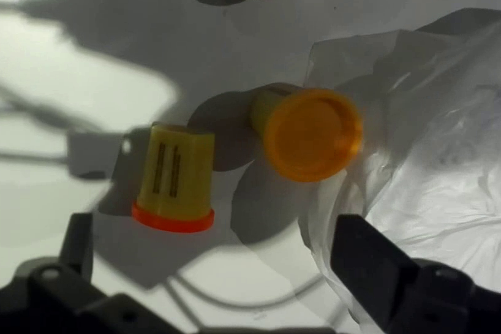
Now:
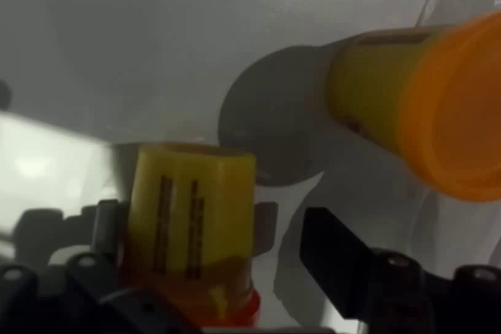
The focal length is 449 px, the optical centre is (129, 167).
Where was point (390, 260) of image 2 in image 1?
on the gripper
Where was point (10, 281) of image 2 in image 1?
on the gripper
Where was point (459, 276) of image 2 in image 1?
on the gripper
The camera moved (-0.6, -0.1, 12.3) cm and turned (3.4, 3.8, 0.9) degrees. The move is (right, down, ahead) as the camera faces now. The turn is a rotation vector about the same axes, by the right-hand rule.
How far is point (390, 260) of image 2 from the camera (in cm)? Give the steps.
In image 1: it moves with the camera, so can't triangulate
Depth ≈ 12.0 cm
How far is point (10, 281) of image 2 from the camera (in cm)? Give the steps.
In image 1: it moves with the camera, so can't triangulate
Depth ≈ 10.9 cm
